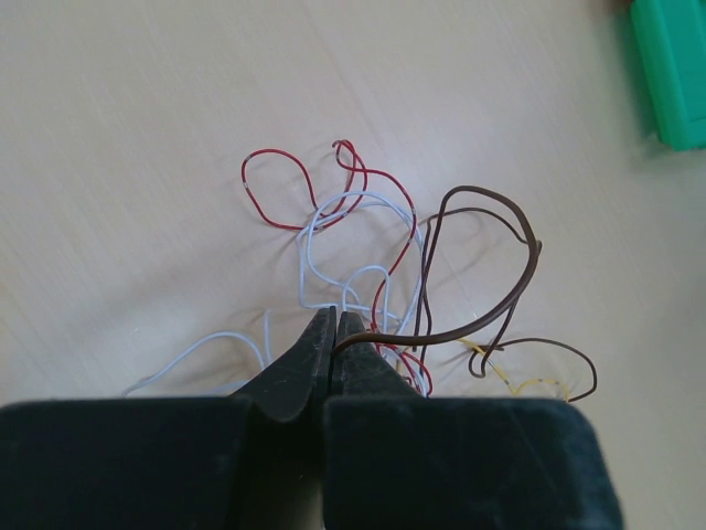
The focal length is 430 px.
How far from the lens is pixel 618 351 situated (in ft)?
0.909

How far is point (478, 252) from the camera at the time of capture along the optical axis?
0.251 meters

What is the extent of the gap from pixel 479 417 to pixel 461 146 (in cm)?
24.2

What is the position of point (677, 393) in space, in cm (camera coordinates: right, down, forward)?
(21.8, 8.3, 29.0)

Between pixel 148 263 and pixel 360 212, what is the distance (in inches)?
4.22

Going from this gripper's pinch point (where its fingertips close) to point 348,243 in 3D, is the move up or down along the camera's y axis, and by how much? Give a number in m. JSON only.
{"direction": "up", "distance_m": 0.031}

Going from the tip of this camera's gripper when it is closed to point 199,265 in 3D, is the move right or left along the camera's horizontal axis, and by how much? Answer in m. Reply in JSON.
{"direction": "left", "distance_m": 0.069}

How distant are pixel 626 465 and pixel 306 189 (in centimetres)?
26.3

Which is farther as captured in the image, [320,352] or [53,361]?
[53,361]

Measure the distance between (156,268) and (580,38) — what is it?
11.88 inches

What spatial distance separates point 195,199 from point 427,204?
4.84 inches

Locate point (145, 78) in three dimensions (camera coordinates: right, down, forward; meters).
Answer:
(-0.101, -0.091, 0.204)

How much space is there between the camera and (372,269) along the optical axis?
231 millimetres

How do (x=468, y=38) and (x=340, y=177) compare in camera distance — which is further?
(x=468, y=38)

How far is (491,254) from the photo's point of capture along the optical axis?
254 mm

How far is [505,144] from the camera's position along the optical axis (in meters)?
0.263

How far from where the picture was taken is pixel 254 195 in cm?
21.5

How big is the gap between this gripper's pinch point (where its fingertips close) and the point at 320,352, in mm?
47

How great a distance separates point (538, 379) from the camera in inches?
10.14

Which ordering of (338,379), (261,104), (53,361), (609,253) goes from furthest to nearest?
1. (609,253)
2. (261,104)
3. (53,361)
4. (338,379)

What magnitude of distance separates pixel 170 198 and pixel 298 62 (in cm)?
9.8

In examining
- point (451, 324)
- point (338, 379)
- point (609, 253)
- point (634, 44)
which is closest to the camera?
point (338, 379)

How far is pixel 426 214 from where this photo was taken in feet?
0.797

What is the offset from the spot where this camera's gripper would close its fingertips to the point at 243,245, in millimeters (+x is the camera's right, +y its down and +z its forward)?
(-49, -29, 62)

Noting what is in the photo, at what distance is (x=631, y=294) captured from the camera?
28.4 cm

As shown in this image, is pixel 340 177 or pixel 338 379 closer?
pixel 338 379

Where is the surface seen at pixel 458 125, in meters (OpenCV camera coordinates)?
(0.060, -0.086, 0.253)
